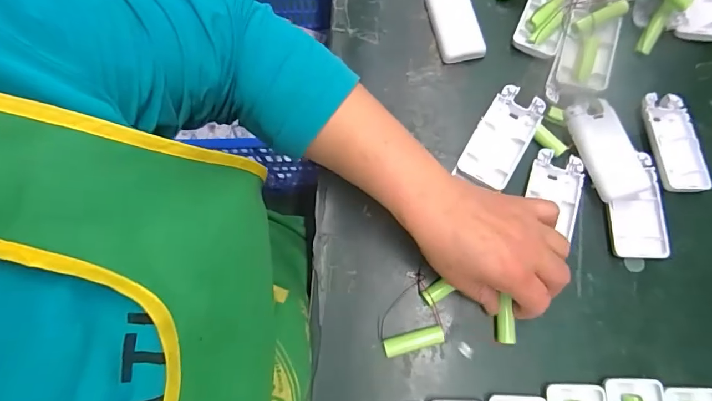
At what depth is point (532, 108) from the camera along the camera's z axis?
14.57 inches

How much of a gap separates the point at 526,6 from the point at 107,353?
1.449 ft

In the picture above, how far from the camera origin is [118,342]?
0.675 feet

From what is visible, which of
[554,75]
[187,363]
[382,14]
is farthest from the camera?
[382,14]

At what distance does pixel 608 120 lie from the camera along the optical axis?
354mm

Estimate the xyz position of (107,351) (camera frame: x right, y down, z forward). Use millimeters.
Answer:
(-113, 69, 201)

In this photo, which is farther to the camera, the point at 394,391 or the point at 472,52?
the point at 472,52

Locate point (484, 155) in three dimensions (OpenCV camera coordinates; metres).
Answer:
(0.115, -0.041, 0.371)

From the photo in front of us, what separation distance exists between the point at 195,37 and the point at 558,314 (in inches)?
14.02

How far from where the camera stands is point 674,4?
1.216 ft

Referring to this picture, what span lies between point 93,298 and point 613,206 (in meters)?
0.378

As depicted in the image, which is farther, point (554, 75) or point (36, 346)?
point (554, 75)

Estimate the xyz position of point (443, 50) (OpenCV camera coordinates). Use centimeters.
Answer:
(8.7, -14.9, 40.8)

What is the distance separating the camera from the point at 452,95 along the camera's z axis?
406 mm

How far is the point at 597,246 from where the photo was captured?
368 mm

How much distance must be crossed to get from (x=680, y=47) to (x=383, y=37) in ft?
0.966

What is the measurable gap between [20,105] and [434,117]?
31.4 centimetres

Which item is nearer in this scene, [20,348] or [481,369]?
[20,348]

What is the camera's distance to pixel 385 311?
36.3 centimetres

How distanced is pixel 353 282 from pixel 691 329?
286 millimetres

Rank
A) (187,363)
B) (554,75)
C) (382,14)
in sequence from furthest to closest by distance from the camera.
1. (382,14)
2. (554,75)
3. (187,363)

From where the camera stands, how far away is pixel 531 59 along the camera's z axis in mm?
404

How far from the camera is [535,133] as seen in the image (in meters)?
0.372
